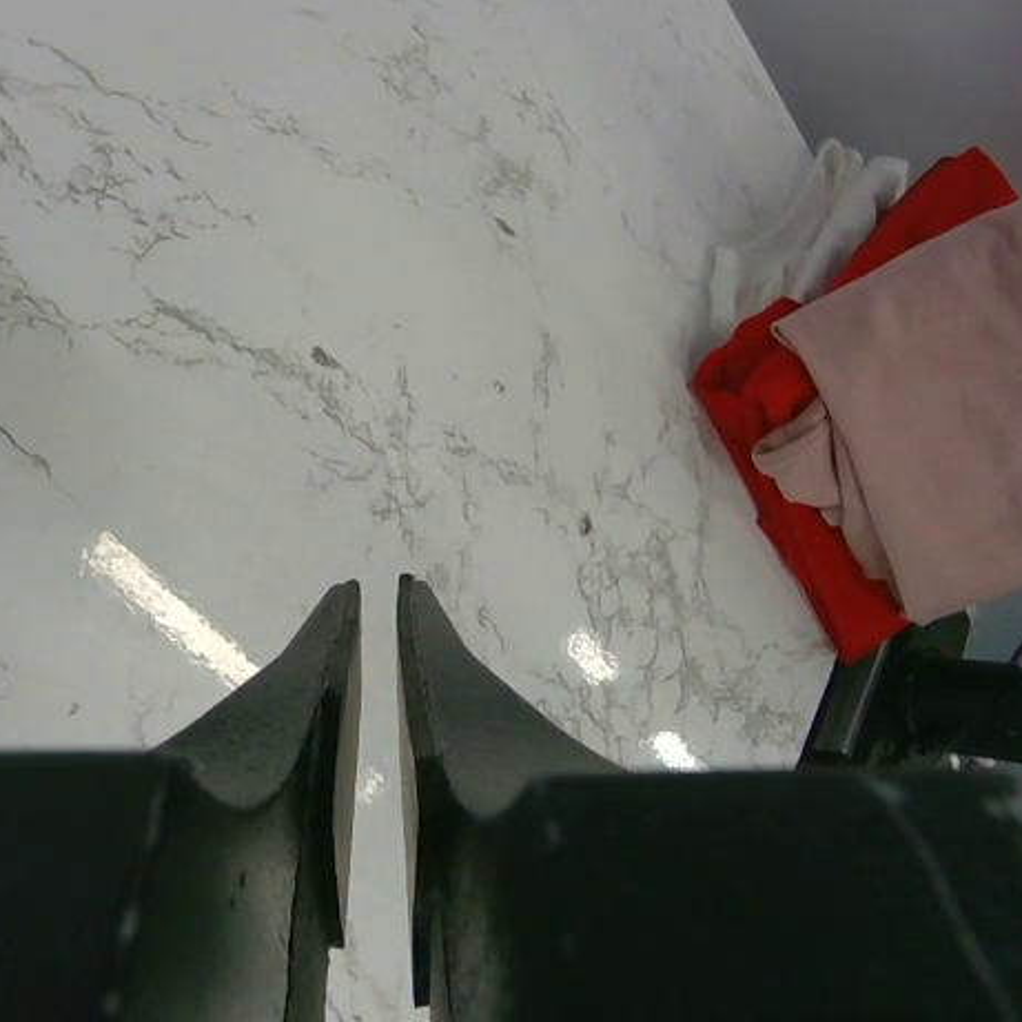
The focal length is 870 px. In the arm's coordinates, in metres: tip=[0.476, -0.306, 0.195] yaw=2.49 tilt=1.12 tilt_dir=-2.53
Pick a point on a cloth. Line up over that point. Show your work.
Cloth: pixel (941, 362)
Spot straight below the gripper: (105, 617)
Gap right in the picture ≈ 0.404 m
Gap up in the picture ≈ 0.132 m
Picture right, in the arm's axes = (cos(yaw), sin(yaw)) = (cos(2.49), sin(2.49)) = (-0.795, 0.606)
Picture up, in the arm's axes = (-sin(yaw), cos(yaw)) = (-0.606, -0.795)
Move = gap right × picture right + gap up × picture up = 0.404 × (-0.795, 0.606) + 0.132 × (-0.606, -0.795) = (-0.401, 0.140) m
Goal = tip + move = (0.476, -0.306) + (-0.401, 0.140) = (0.075, -0.166) m
Length of the move = √((-0.401)² + 0.140²) = 0.425 m
Lined up before moving (within 0.02 m)? 0.425 ≥ 0.02, so no
